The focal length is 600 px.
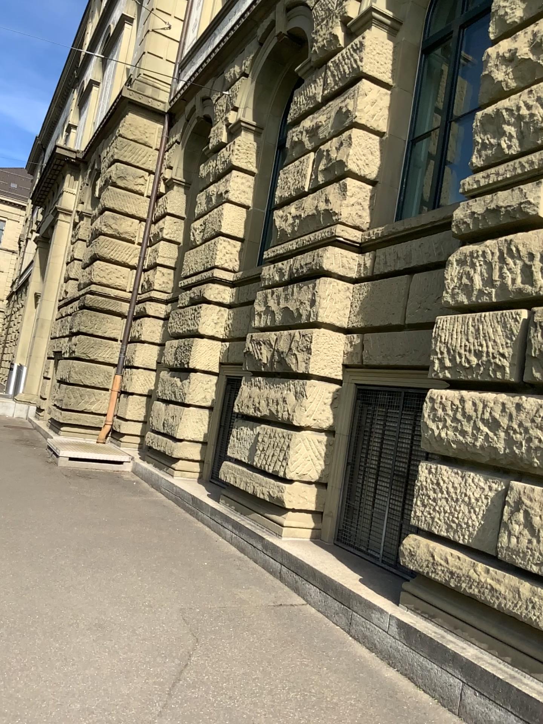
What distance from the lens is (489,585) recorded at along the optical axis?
339cm

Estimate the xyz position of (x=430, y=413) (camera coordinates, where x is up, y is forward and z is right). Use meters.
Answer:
(-0.40, 4.08, 1.08)

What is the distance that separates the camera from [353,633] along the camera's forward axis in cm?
402

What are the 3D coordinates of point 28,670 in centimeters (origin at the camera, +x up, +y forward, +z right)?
(-162, 309, -124)

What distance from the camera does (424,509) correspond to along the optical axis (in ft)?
13.1

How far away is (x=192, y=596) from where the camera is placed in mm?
4297

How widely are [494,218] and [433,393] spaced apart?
124 cm

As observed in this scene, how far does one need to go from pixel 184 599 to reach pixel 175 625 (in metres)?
0.40

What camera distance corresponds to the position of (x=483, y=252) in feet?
12.9

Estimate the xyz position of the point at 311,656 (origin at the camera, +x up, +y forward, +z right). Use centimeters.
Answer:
(-187, 372, 25)

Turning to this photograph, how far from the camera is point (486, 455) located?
12.0 ft

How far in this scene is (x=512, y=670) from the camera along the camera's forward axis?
124 inches

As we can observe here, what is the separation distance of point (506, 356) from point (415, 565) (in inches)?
57.9

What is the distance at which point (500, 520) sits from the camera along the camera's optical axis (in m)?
3.45

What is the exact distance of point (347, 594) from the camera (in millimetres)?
4387

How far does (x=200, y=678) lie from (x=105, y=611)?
94cm
